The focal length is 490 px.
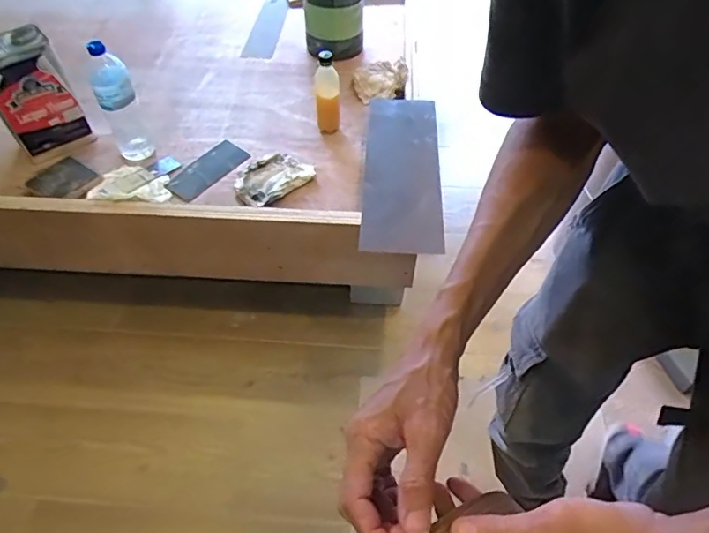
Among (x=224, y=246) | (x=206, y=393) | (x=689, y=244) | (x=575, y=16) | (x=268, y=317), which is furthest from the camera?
(x=268, y=317)

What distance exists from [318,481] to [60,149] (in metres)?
0.925

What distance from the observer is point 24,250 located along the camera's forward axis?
1.023m

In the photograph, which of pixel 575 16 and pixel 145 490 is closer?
pixel 575 16

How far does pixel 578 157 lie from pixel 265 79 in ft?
3.488

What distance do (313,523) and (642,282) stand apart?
0.835m

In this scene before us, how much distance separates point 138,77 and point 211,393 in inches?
31.20

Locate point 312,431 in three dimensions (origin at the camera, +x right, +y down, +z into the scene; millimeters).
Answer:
(-96, 380, 1136)

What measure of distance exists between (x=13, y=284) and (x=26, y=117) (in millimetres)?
528

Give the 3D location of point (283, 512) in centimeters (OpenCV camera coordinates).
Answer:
(-14.8, 51.3, 103.5)

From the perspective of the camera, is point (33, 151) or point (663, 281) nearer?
point (663, 281)

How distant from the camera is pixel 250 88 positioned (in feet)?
4.177

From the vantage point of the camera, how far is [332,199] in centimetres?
105.5

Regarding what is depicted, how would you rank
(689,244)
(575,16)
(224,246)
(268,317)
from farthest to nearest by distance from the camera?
(268,317) > (224,246) > (689,244) > (575,16)

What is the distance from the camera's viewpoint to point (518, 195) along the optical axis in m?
0.392

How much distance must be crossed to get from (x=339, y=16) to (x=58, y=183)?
2.639 ft

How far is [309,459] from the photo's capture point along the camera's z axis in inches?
43.42

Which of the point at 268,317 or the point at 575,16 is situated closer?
the point at 575,16

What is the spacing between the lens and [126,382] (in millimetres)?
1176

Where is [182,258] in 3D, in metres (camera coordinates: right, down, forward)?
(-0.374, -0.016, 1.074)

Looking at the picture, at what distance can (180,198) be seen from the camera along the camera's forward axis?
104.4cm

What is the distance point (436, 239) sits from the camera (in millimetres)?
942

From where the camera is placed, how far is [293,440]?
3.684ft
